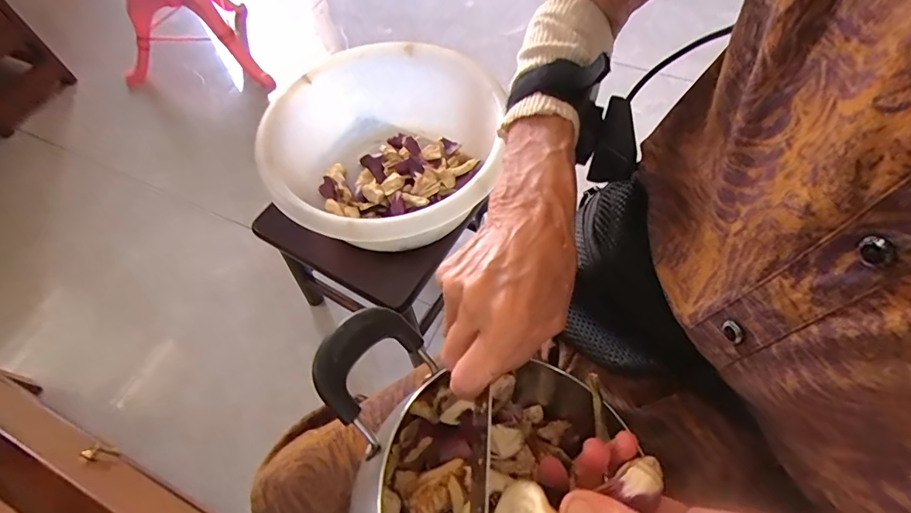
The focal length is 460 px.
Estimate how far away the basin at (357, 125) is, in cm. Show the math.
Endpoints: (253, 145), (503, 145)
True span ≈ 33.9 cm
Apparent span = 503 - 253 = 250 px
Depth = focal length * true span / apparent span = 460 * 33.9 / 250 = 62.4 cm
